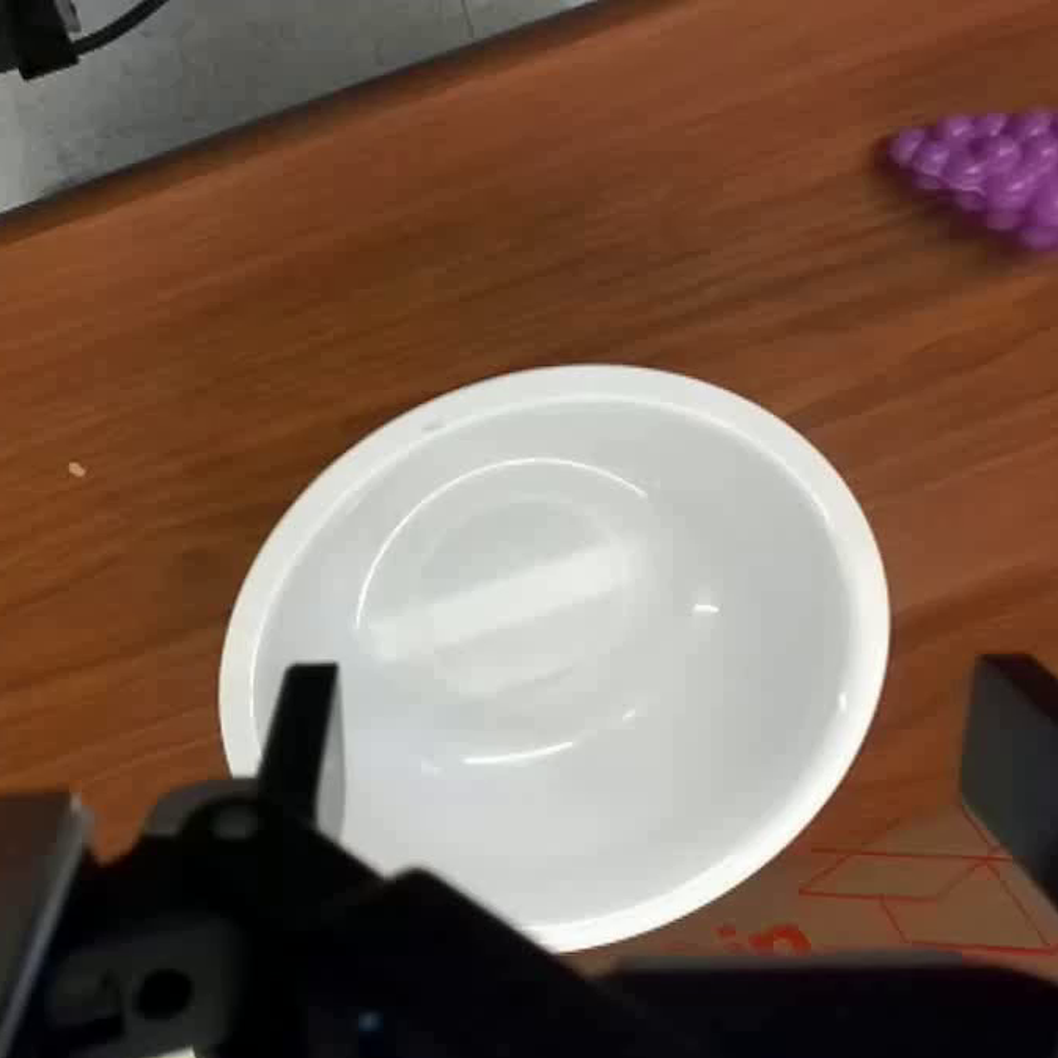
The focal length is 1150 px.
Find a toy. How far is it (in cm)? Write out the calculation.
Pixel: (1033, 176)
Endpoints: (1026, 110), (1032, 250)
Size in pixels = √((1032 − 1026)² + (250 − 110)²) = 140 px
Physical size ≈ 4.3 cm
Depth = focal length × physical size / size in pixels = 1150 × 4.3 / 140 = 35.3 cm
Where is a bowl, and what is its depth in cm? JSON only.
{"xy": [774, 661], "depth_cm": 40.6}
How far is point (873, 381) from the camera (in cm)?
41.4
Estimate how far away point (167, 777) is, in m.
0.456
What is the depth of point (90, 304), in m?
0.375
